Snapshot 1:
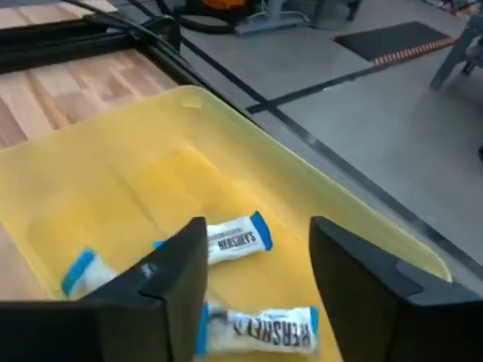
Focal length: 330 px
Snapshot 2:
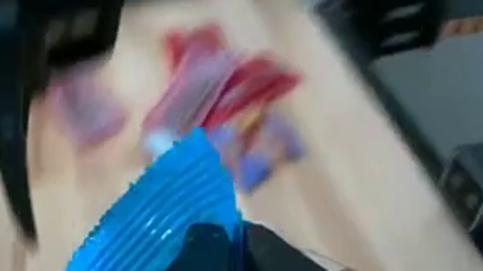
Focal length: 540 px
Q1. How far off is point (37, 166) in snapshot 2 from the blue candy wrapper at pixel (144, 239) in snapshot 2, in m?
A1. 0.40

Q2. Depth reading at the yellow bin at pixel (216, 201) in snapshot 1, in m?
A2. 0.29

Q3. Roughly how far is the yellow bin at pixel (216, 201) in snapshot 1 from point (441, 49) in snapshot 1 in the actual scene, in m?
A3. 3.60

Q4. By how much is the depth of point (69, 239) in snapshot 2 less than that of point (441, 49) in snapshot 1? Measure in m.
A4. 2.66

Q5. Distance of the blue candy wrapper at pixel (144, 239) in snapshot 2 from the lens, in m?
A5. 0.11

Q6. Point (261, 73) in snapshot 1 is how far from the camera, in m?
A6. 2.20

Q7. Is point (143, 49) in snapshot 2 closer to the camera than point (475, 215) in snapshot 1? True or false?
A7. True.

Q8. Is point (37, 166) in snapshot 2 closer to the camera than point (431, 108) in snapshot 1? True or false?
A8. True.

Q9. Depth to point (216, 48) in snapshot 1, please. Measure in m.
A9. 2.34

